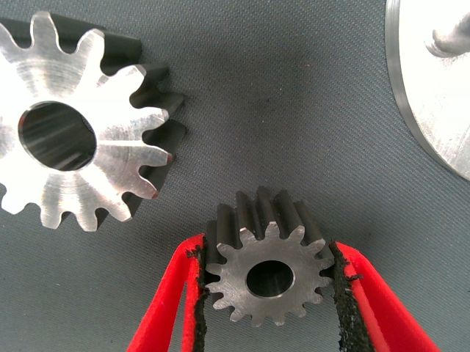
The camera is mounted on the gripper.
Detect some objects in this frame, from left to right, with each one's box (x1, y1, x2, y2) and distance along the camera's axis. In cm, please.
1. large silver metal gear: [0, 12, 182, 231], 7.3 cm
2. large silver metal gear: [206, 188, 333, 326], 8.3 cm
3. round silver metal plate: [386, 0, 470, 180], 8.8 cm

